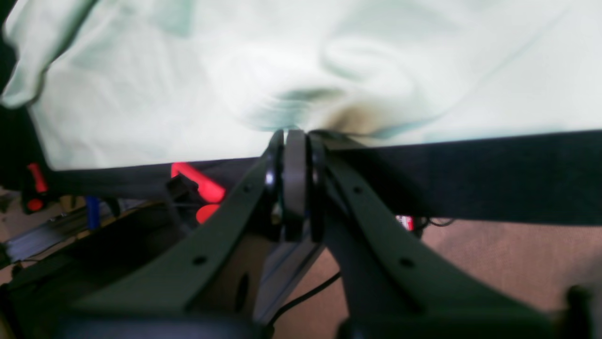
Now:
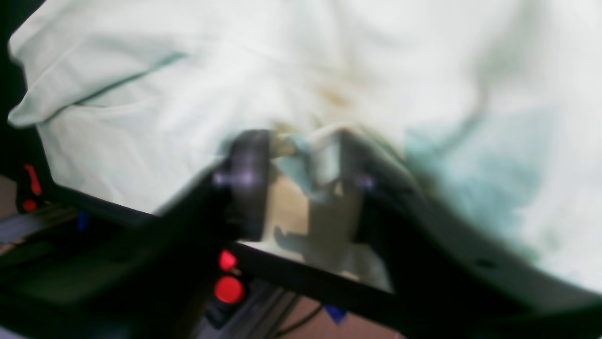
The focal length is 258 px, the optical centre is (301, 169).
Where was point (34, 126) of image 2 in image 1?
[24, 107]
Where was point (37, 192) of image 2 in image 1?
[43, 191]
